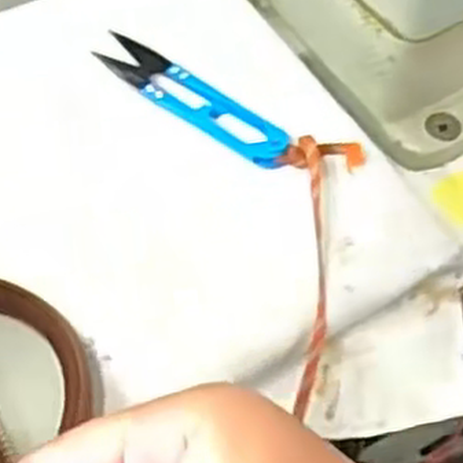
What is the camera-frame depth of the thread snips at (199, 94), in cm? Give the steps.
Edges: (93, 52), (282, 166)
True span across the view ≈ 9.4 cm
Span in the image = √((282 − 93)² + (166 − 52)²) = 221 px
Focal length ≈ 950 px
Distance from the camera = focal length × true span / span in the image = 950 × 9.4 / 221 = 40.4 cm
